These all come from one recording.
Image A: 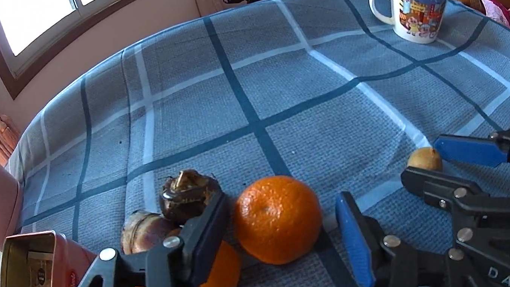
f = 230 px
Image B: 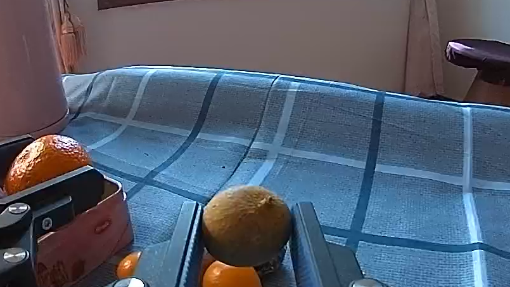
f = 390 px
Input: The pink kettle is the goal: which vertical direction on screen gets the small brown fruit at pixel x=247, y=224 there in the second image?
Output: up
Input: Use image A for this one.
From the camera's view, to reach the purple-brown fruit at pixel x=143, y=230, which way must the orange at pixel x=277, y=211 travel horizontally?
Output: left
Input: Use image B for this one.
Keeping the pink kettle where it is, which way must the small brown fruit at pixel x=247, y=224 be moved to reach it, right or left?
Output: left
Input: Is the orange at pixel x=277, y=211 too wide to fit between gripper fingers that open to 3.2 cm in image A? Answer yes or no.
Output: Yes
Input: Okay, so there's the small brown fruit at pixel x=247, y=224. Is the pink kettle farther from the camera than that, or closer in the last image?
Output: farther
